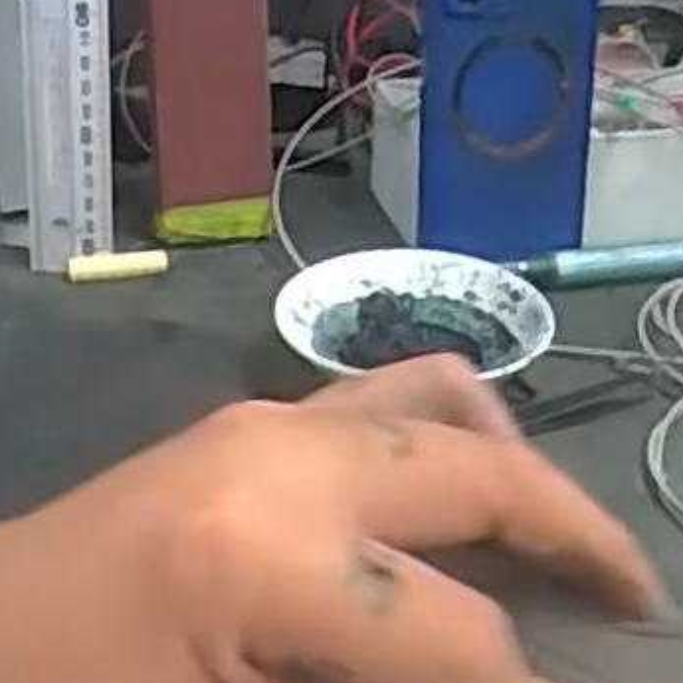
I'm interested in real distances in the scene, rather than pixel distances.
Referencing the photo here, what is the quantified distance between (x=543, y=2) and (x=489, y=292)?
12.9 cm

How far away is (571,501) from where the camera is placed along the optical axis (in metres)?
0.259

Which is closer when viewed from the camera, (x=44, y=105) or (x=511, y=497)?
(x=511, y=497)

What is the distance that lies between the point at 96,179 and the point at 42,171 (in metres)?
0.024

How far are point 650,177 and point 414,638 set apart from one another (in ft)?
1.436

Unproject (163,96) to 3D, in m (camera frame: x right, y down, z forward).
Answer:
(-0.084, -0.115, 0.613)

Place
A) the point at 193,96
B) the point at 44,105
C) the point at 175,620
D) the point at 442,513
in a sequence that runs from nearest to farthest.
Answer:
the point at 175,620, the point at 442,513, the point at 44,105, the point at 193,96

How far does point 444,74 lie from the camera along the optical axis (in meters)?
0.549

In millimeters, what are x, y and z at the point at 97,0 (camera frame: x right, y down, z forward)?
(-102, -142, 546)

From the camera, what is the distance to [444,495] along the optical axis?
0.251m

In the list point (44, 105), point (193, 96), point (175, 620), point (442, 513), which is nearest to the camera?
point (175, 620)

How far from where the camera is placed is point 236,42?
0.604 meters

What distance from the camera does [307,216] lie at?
66.6 cm

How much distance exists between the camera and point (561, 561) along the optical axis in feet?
0.851

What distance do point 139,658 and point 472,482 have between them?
2.94 inches

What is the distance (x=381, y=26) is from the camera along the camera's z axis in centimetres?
74.4

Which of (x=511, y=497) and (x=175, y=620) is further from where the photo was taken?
(x=511, y=497)

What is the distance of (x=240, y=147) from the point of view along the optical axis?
639mm

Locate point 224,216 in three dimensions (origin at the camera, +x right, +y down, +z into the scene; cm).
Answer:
(-5.4, -5.7, 59.9)

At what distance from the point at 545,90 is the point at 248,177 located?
0.161 metres

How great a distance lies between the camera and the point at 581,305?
56.5 centimetres

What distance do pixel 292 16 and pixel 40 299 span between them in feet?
0.923
